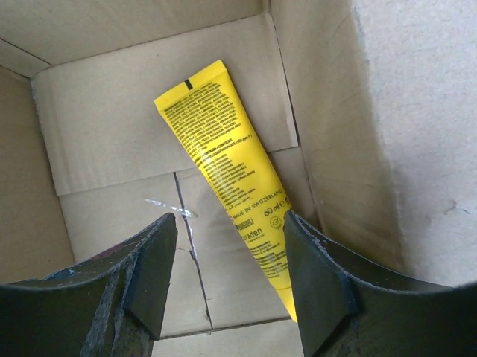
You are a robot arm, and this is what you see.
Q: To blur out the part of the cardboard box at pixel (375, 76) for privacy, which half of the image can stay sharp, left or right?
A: left
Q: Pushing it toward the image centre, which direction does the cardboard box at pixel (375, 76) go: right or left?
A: left
